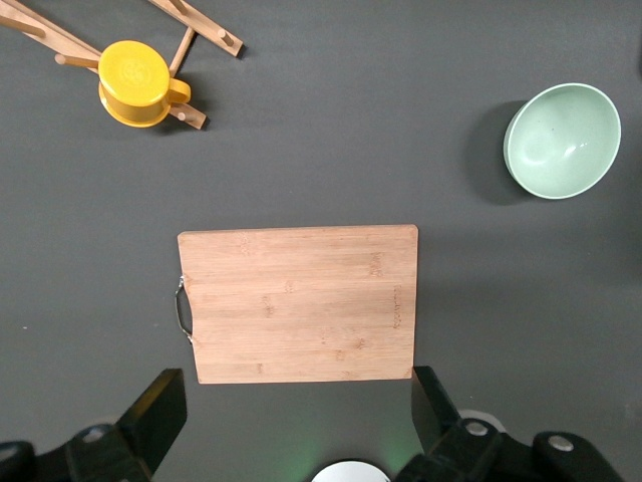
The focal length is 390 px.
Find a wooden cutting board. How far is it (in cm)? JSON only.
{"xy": [299, 303], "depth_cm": 56.2}
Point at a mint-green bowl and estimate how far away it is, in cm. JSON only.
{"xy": [563, 138], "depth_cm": 50.3}
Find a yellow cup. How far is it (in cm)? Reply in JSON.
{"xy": [136, 87], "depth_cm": 39.6}
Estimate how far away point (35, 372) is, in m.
0.602
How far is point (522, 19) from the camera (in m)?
0.476
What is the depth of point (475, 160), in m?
0.520
